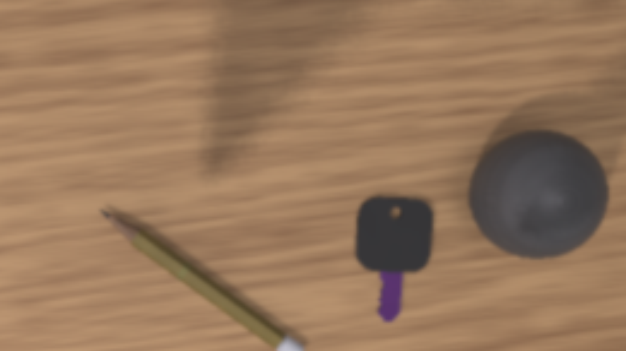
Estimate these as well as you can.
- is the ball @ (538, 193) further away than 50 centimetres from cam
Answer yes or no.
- No
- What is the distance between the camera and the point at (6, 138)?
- 23.8 centimetres
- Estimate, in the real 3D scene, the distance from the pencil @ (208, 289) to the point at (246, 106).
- 6.6 centimetres
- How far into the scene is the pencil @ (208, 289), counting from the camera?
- 24.2 centimetres
